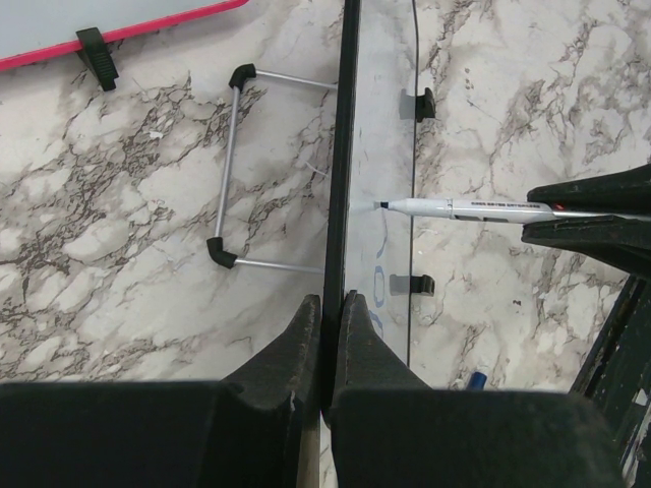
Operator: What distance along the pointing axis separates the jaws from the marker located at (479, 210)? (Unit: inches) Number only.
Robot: 2.3
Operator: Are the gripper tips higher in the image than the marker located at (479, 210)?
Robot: no
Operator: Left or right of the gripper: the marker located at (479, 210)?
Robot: right
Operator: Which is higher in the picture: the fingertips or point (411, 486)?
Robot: the fingertips
